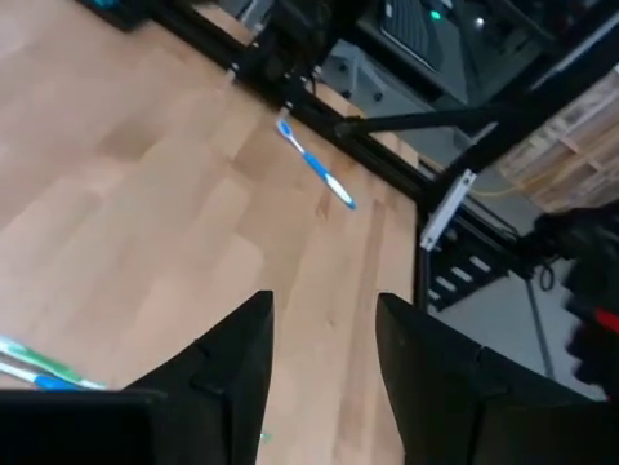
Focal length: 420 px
[request] between pixel [495, 323] and pixel [112, 333] which is further from camera
Options: pixel [495, 323] | pixel [112, 333]
[reply] pixel [495, 323]
[request] is the camera less than 40 inches away from pixel [334, 239]
Options: Yes | No
[reply] Yes
[request] Give the depth of pixel [288, 393] relative to the camera.
Options: 35 inches | 4 inches | 17 inches | 8 inches
[reply] 17 inches
[request] Which has the larger distance to the camera, pixel [513, 182] or pixel [183, 246]?
Options: pixel [513, 182] | pixel [183, 246]
[reply] pixel [513, 182]
[request] Tell me how far into the scene pixel [235, 47] sits, measured from the camera.
Options: 56 inches | 14 inches | 111 inches | 28 inches
[reply] 28 inches
[request] Distance from pixel [235, 47] to pixel [288, 393]?
Options: 22 inches | 44 inches | 11 inches
[reply] 22 inches
